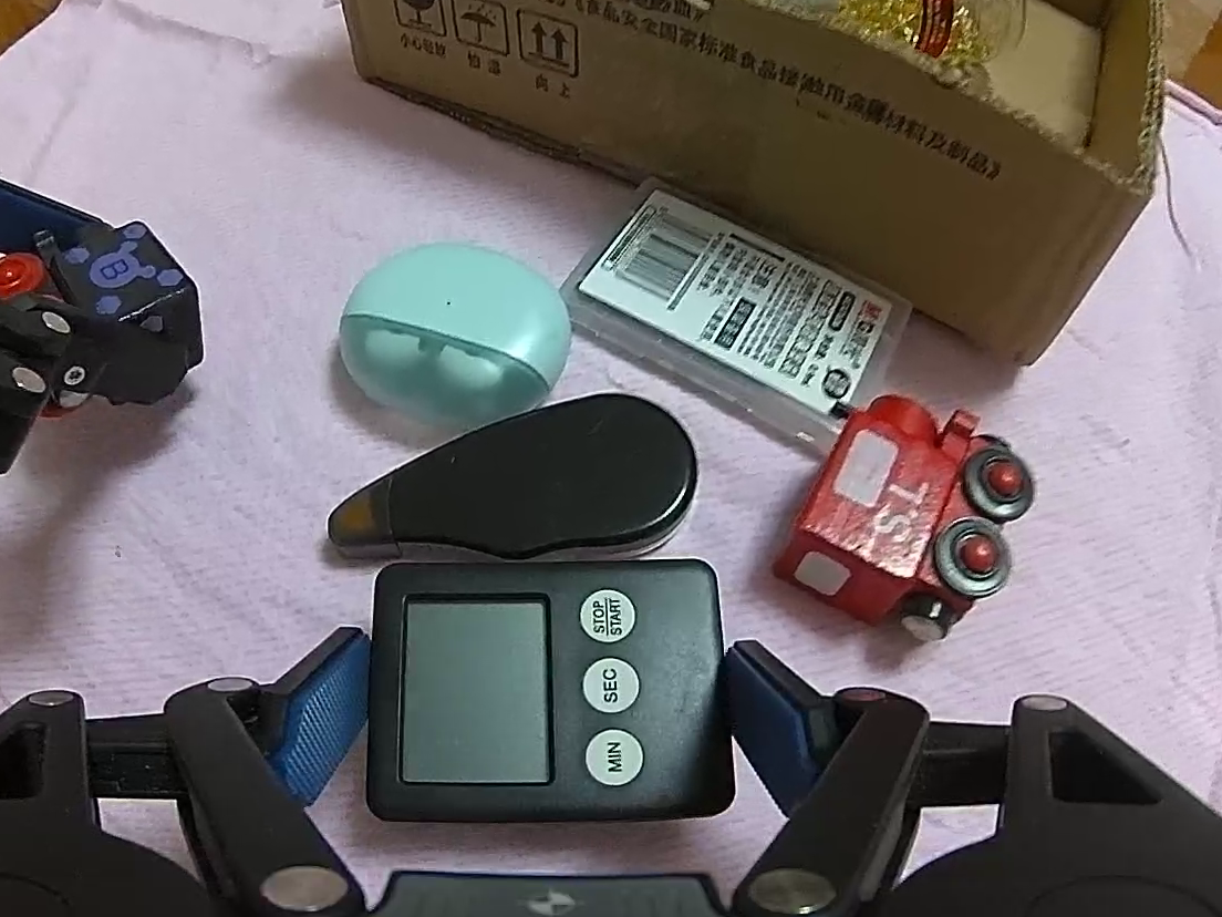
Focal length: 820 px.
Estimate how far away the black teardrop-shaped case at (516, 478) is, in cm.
18.9
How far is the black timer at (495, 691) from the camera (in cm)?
13.9
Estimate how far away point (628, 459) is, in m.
0.189
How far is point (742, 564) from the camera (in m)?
0.190
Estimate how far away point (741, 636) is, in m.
0.182
